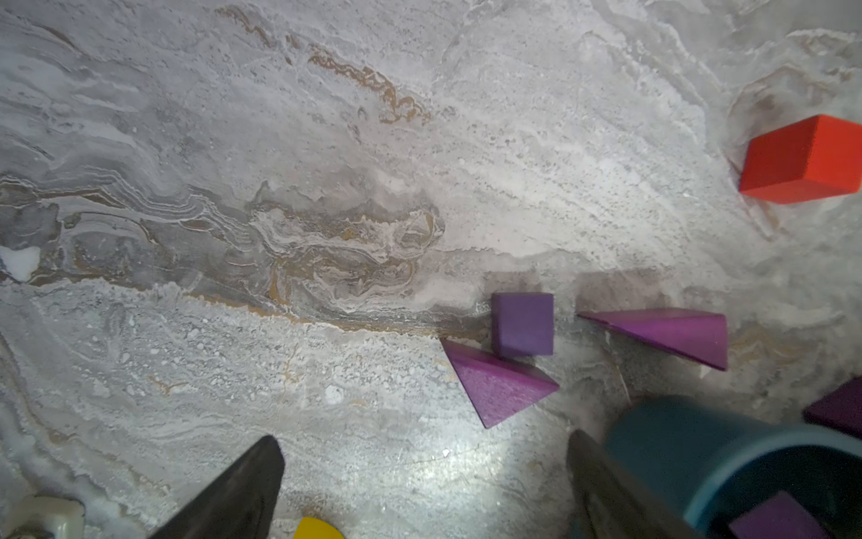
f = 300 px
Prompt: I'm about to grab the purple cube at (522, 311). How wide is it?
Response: 3.1 cm

